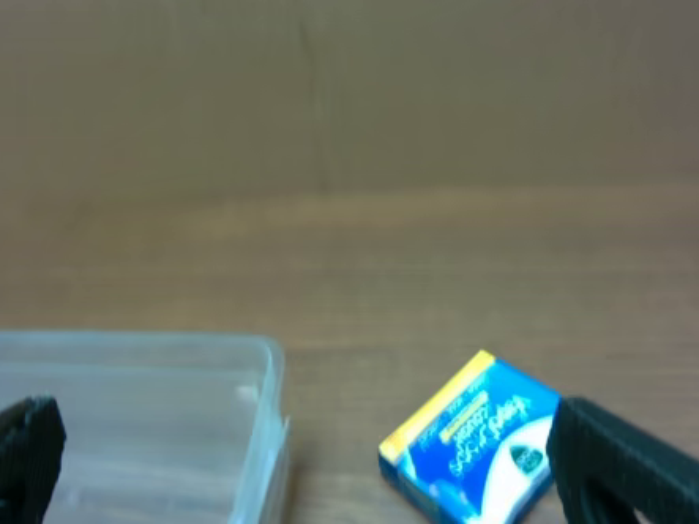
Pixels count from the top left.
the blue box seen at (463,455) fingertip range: 26 centimeters
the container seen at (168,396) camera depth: 37 centimeters
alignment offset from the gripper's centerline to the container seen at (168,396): left: 10 centimeters, down: 19 centimeters
